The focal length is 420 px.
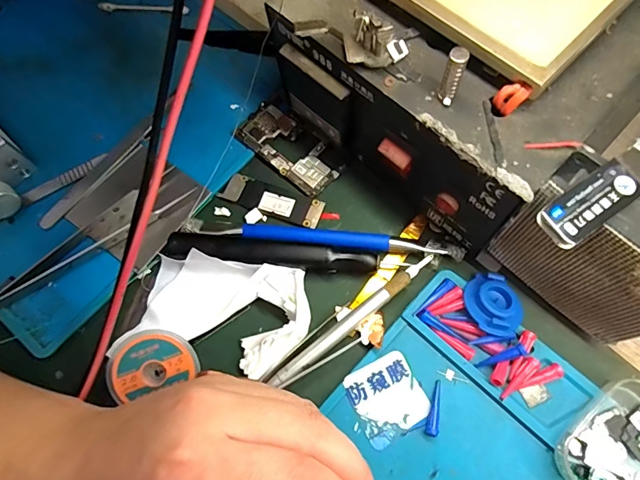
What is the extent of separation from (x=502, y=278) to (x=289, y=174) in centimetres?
14.5

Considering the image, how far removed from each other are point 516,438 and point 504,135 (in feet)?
0.500

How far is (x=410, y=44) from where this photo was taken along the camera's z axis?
0.201 meters

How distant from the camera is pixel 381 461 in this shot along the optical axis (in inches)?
8.41

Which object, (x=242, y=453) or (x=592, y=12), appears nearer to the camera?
(x=242, y=453)

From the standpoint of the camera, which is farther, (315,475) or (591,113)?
(591,113)

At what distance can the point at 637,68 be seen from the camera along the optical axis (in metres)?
0.190

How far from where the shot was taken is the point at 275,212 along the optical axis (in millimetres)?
269

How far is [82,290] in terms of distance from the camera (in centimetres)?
25.8

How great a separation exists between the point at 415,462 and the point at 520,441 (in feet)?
0.180

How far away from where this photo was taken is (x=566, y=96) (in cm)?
18.6

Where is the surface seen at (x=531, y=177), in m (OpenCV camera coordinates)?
(0.089, -0.026, 0.174)

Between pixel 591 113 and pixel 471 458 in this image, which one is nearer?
pixel 591 113

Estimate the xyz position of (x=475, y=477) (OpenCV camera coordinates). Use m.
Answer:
(0.078, 0.119, 0.208)

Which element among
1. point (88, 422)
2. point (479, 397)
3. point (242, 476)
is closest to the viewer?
point (242, 476)

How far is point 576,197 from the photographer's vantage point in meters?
0.161

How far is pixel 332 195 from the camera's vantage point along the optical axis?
273mm

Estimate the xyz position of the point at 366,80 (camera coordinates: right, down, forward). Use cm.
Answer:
(2.2, -7.6, 20.0)

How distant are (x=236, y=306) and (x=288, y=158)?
102 millimetres

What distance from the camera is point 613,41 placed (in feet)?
0.638

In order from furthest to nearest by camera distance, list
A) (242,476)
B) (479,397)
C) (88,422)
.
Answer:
(479,397) → (88,422) → (242,476)

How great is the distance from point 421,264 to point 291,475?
13.1 centimetres

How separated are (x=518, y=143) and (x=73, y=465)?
228 mm
